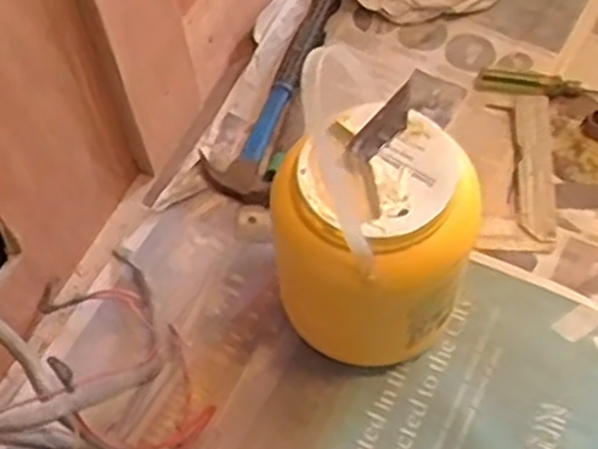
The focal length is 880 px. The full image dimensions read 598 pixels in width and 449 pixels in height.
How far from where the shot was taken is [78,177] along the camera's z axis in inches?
31.54

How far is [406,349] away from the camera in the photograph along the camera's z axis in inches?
28.11

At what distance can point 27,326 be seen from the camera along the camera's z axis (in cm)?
80.0

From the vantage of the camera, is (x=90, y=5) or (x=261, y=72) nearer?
(x=90, y=5)

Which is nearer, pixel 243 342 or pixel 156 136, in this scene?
pixel 243 342

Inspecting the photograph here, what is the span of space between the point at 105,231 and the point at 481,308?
1.212 ft

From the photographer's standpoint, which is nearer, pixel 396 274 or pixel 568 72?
pixel 396 274

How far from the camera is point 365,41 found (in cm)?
92.2

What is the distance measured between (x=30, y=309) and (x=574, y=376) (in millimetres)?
477

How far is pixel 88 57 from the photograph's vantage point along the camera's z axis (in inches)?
28.93

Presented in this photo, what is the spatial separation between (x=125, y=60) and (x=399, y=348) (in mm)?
344

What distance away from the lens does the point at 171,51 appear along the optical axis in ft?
2.724

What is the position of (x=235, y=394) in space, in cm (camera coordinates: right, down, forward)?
(-5.5, 14.7, 76.1)

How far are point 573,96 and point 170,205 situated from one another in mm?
400

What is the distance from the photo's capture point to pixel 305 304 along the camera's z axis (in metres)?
0.685

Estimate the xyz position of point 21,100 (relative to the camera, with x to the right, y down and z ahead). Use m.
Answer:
(-0.213, -0.095, 0.676)

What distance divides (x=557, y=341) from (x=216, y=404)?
0.294 meters

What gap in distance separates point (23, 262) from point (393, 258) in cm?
34.1

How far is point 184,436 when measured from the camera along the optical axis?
739 mm

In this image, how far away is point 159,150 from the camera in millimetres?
898

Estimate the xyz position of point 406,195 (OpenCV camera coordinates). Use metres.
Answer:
(0.074, -0.020, 0.608)

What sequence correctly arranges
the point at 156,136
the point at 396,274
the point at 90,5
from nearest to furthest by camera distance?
the point at 396,274 < the point at 90,5 < the point at 156,136

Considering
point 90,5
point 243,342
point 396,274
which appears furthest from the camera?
point 243,342
